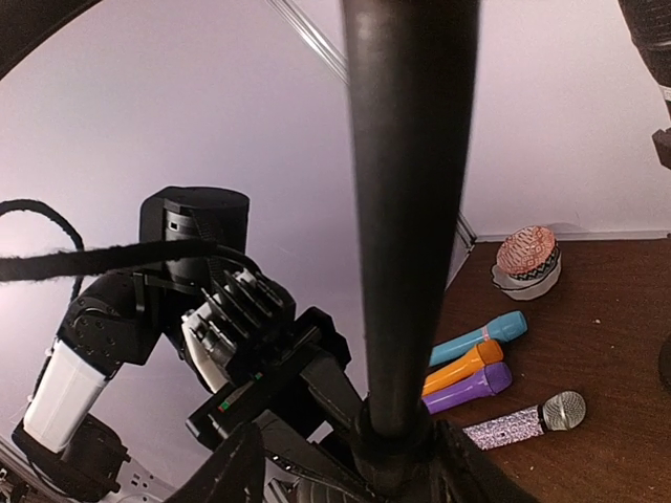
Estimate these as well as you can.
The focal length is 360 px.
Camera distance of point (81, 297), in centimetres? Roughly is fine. Point (81, 297) has a depth from the camera of 20 cm.
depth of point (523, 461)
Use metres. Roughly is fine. Seen from the camera, point (523, 461) lies at a depth of 0.36 m.
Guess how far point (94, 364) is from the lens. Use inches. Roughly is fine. The estimated depth of point (94, 364) from the camera is 8 in.
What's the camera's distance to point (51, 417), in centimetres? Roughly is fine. Point (51, 417) has a depth from the camera of 23 cm.
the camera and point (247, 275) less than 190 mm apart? Yes.
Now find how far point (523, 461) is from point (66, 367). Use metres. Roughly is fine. A straight line from point (66, 367) to point (523, 461) would be 0.51 m long.
